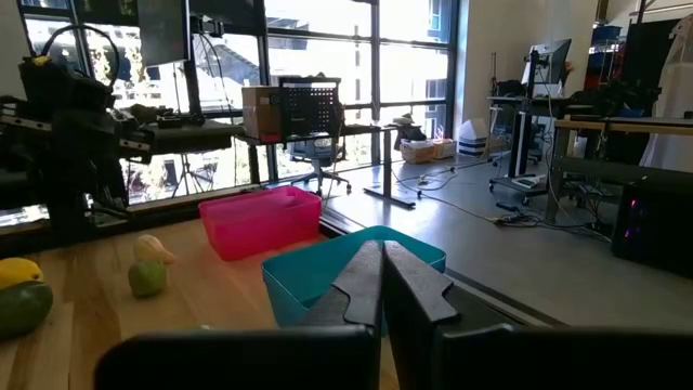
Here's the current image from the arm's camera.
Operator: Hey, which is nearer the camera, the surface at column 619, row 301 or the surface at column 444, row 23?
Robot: The surface at column 619, row 301
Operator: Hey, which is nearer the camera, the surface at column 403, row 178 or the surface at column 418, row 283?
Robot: The surface at column 418, row 283
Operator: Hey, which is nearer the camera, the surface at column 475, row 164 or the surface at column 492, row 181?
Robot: The surface at column 492, row 181
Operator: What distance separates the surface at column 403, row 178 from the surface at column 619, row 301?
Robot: 9.4 feet
